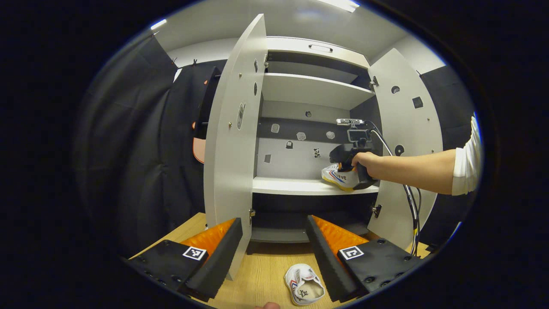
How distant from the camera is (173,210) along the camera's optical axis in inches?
26.67

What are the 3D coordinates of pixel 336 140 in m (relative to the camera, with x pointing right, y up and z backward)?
(0.319, 0.092, -0.647)

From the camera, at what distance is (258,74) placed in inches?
12.13

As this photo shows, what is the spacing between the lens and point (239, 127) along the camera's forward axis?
211 mm

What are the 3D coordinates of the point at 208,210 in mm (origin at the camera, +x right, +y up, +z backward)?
(-72, -68, -128)

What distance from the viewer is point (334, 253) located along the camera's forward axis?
67 millimetres

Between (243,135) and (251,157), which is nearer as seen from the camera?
(243,135)

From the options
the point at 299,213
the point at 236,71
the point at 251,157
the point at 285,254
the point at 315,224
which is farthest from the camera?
the point at 299,213

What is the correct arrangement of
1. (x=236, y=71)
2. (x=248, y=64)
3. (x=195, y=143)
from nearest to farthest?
1. (x=236, y=71)
2. (x=248, y=64)
3. (x=195, y=143)

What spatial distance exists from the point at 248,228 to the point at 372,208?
440 mm

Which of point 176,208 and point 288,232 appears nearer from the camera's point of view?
point 288,232

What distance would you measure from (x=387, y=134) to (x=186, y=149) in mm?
1059

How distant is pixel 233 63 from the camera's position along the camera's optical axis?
13.7 cm

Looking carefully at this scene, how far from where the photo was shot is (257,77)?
0.978ft

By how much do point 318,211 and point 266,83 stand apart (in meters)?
0.695

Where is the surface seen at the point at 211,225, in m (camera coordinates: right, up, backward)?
(-0.072, -0.090, -0.127)

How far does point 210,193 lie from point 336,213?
63.4 cm

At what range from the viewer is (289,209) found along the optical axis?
24.62 inches

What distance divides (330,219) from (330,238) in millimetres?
522

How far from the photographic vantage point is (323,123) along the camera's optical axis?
63.8cm

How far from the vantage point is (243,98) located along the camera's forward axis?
0.212 meters

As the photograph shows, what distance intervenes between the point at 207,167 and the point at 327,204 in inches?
25.80

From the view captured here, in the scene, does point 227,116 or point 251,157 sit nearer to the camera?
point 227,116
